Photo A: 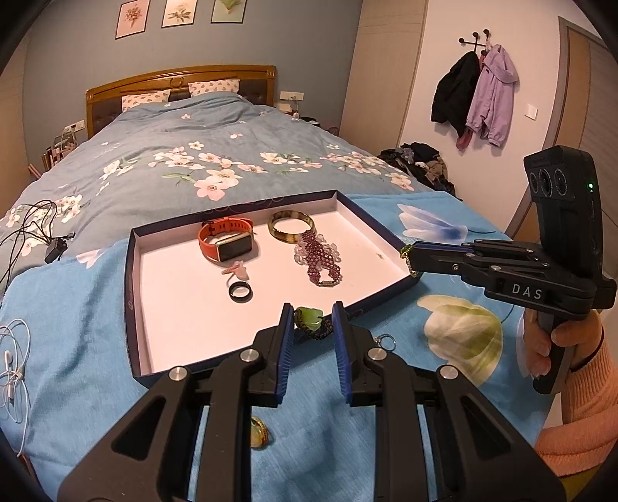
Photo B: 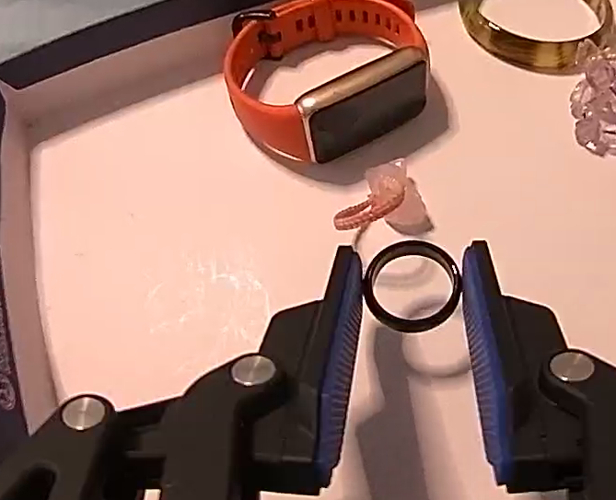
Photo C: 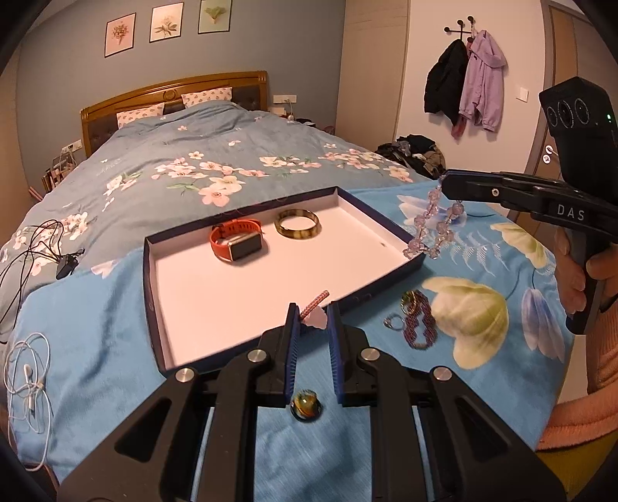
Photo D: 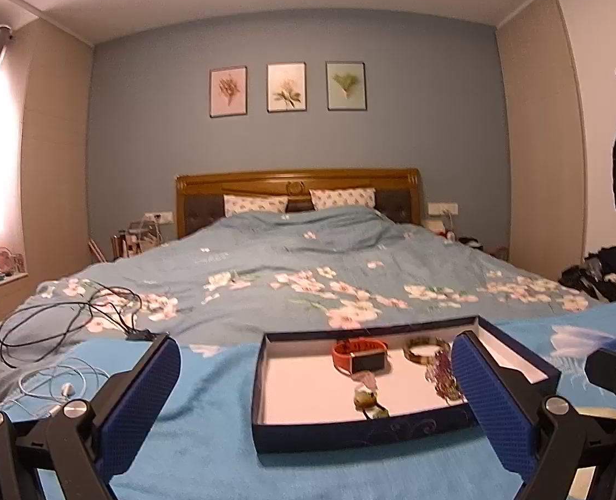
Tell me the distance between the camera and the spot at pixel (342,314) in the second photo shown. 0.104 m or so.
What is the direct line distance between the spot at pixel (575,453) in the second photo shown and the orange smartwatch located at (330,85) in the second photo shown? About 0.116 m apart.
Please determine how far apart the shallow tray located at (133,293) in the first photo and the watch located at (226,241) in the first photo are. Straight line: 0.111 m.
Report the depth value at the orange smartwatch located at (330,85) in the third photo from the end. About 0.153 m from the camera.
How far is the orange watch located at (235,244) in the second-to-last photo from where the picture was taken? The camera is 0.254 m from the orange watch located at (235,244) in the second-to-last photo.
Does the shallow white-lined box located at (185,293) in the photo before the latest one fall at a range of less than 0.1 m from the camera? No
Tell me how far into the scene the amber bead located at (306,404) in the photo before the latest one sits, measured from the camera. Depth: 0.140 m.
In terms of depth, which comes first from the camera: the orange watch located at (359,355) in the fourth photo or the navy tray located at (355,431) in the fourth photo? The navy tray, it seems.
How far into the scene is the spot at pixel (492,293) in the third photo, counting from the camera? Maybe 0.244 m.
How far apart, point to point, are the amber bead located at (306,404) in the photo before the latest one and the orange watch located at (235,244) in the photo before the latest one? It's about 0.179 m.
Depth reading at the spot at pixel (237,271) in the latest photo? I'd say 1.033 m.
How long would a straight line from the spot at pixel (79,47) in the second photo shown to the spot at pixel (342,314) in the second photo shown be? Looks like 0.138 m.
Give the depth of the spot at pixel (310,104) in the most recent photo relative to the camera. Maybe 2.352 m.
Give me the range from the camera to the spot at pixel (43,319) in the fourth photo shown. Somewhere near 0.670 m.
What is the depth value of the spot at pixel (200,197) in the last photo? 2.378 m from the camera.
